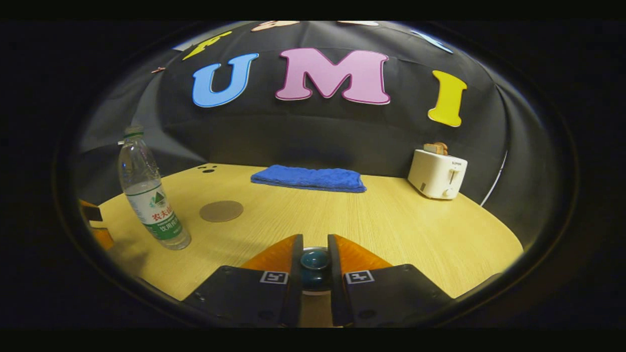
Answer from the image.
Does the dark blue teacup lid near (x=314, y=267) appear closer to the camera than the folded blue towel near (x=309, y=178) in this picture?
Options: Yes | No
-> Yes
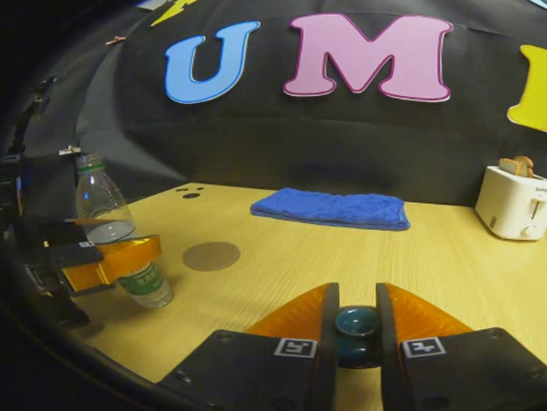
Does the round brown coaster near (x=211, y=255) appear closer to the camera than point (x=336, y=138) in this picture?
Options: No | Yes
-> Yes
